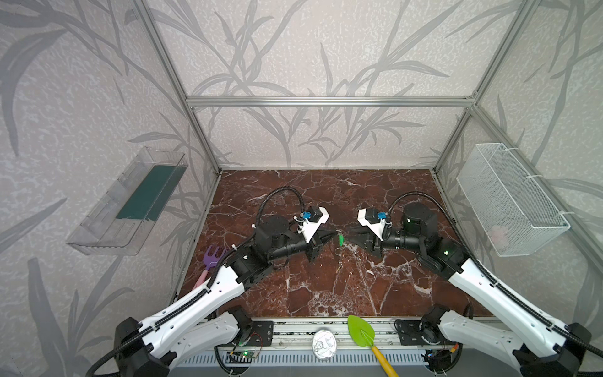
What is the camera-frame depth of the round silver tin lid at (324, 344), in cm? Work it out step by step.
Edge pixels: (312, 344), (336, 344)
Actual size ≈ 7.2 cm
Apparent size = 336 - 312 = 24 px
Focal length ≈ 230 px
Distance = focal length * actual size / apparent size = 230 * 7.2 / 24 = 69.0 cm
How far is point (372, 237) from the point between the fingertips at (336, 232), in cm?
10.8
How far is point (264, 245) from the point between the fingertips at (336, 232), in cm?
22.5
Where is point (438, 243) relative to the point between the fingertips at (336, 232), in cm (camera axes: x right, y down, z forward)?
22.6, 0.3, -11.9
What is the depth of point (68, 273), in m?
0.53
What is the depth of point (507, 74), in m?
0.83
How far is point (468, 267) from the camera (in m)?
0.48
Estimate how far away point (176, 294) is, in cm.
85.4
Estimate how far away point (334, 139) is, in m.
1.15
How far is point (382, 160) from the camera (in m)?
1.26
